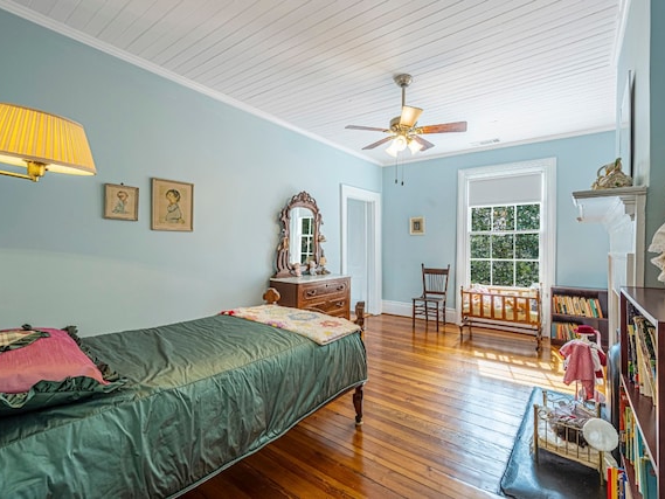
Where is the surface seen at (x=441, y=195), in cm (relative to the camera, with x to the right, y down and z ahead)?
(176, -87, 521)

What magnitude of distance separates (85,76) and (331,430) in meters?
3.13

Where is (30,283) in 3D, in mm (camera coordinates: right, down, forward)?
(-2018, 228, 2273)

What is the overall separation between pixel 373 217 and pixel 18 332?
4825 mm

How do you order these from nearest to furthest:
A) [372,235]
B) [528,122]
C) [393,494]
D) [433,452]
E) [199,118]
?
[393,494] < [433,452] < [199,118] < [528,122] < [372,235]

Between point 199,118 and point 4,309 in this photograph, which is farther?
point 199,118

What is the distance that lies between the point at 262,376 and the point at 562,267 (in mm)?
4312

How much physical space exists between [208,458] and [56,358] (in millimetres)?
709

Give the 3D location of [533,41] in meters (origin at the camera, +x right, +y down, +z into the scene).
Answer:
(1.45, -1.50, 2.30)

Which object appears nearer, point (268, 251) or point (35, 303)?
point (35, 303)

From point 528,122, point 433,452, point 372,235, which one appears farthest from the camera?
point 372,235

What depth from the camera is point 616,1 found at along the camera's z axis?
6.27 ft

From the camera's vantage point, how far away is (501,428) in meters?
2.23

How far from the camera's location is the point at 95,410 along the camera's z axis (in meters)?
1.14

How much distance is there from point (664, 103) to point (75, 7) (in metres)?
3.33

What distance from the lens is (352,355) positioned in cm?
219

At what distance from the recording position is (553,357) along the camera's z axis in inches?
143

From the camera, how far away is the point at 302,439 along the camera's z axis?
2.16 metres

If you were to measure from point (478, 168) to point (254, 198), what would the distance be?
3.35 m

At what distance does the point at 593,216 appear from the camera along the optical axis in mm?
2313

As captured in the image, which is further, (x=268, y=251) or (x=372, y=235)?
(x=372, y=235)

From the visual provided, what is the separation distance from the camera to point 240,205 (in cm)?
357

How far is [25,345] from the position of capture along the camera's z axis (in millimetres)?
1394
